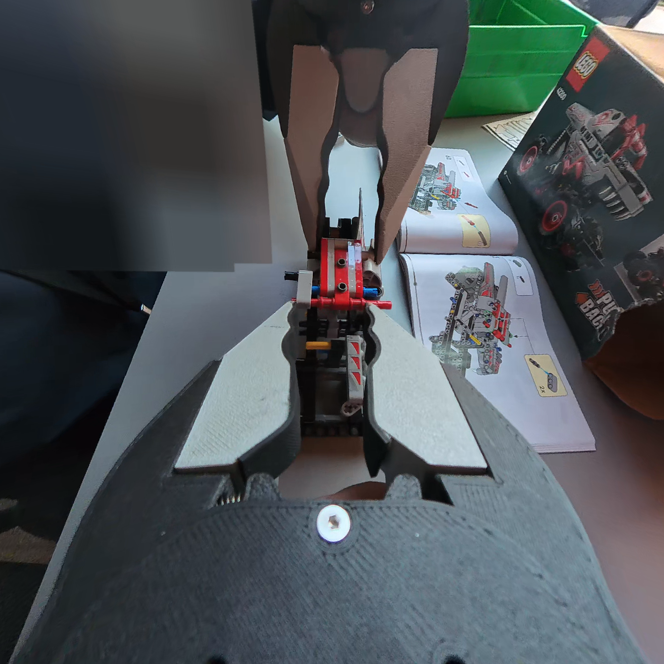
Prompt: Please determine whether the spot at pixel column 479, row 137 is closer to the camera than the spot at pixel column 17, row 444. Yes or no?
Response: no

Prompt: The spot at pixel column 156, row 490 — depth, in cm?
Response: 6 cm

Prompt: Tell me which of the spot at pixel column 630, row 91 and the spot at pixel column 349, row 9 is more distant from the lens.
Response: the spot at pixel column 630, row 91

Prompt: checking depth order, the spot at pixel column 429, row 314 or the spot at pixel column 348, row 370 nearer the camera?
Response: the spot at pixel column 348, row 370

Prompt: Let me check the distance from the spot at pixel column 479, row 137 to the spot at pixel column 630, row 91. [cm]
Response: 22 cm

